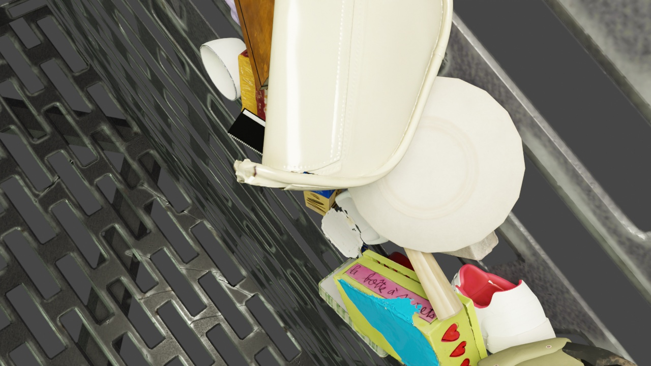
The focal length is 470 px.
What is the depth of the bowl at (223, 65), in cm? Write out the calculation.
Edge pixels: (230, 37), (231, 100)
Actual size ≈ 11.9 cm
Size in the image = sqrt((231 - 230)^2 + (100 - 37)^2) = 63 px
Depth = focal length * actual size / size in the image = 470 * 11.9 / 63 = 88.8 cm
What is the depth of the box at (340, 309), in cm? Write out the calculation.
Edge pixels: (349, 258), (384, 357)
Actual size ≈ 22.3 cm
Size in the image = sqrt((384 - 349)^2 + (357 - 258)^2) = 105 px
Depth = focal length * actual size / size in the image = 470 * 22.3 / 105 = 99.8 cm
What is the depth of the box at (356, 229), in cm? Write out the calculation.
Edge pixels: (341, 192), (381, 243)
Actual size ≈ 10.8 cm
Size in the image = sqrt((381 - 341)^2 + (243 - 192)^2) = 65 px
Depth = focal length * actual size / size in the image = 470 * 10.8 / 65 = 78.1 cm
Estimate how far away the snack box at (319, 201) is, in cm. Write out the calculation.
Edge pixels: (303, 192), (340, 192)
Actual size ≈ 6.5 cm
Size in the image = 340 - 303 = 37 px
Depth = focal length * actual size / size in the image = 470 * 6.5 / 37 = 82.6 cm
